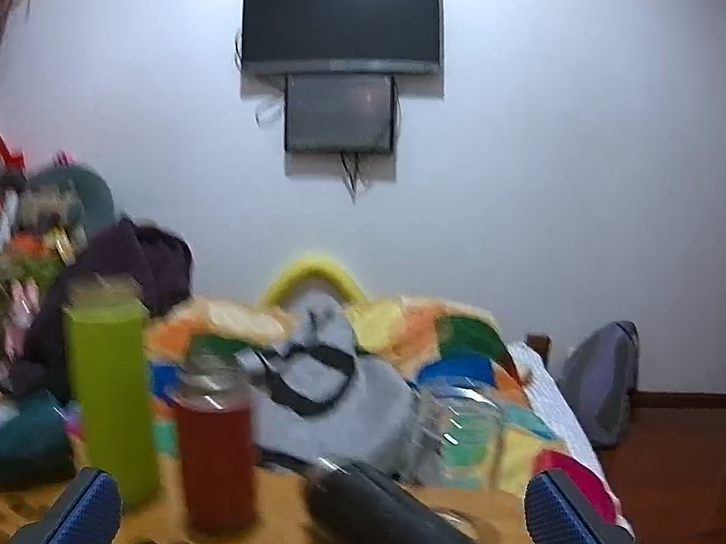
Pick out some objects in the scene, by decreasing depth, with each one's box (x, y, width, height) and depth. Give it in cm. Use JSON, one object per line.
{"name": "gray backpack", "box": [557, 322, 82, 126], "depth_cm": 153.1}
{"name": "gray backpack", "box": [237, 297, 179, 177], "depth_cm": 62.7}
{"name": "green bottle", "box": [65, 279, 95, 231], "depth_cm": 31.7}
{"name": "red glass jar", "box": [170, 354, 87, 180], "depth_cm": 31.1}

